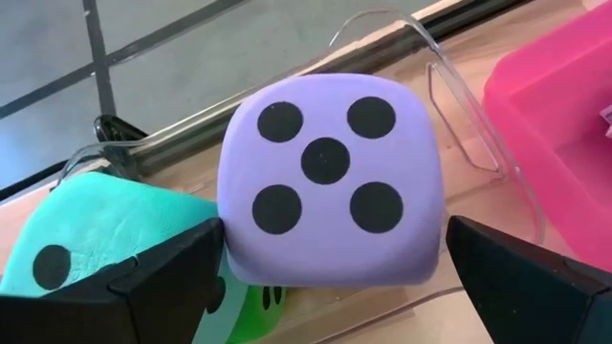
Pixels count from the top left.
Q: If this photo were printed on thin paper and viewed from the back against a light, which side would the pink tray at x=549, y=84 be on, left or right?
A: left
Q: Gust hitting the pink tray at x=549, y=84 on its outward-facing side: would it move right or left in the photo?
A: left
